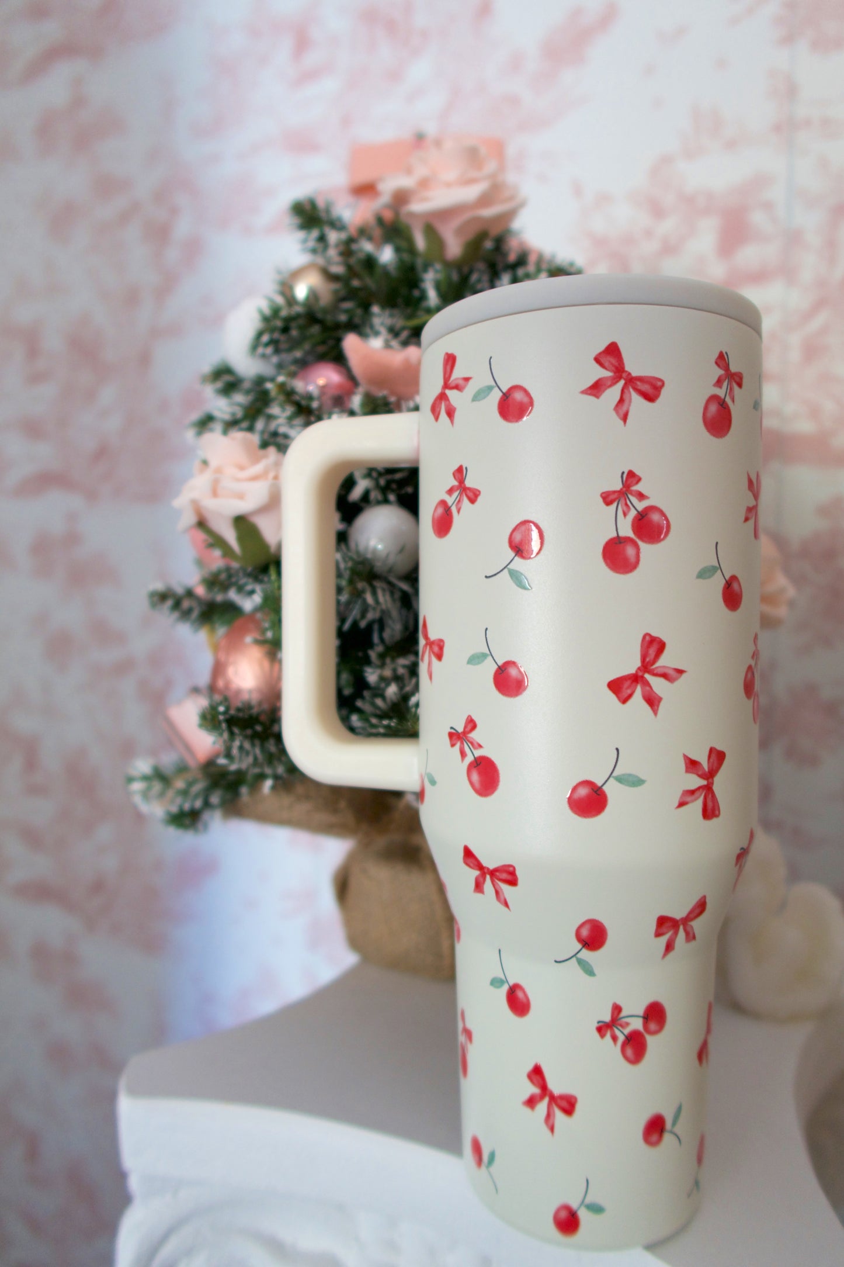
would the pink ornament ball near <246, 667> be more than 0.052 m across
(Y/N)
N
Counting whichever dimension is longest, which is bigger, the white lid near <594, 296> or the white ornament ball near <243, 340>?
The white lid.
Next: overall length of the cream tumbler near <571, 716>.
My estimate is 0.274 m.
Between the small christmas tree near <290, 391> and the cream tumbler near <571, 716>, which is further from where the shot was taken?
The small christmas tree.
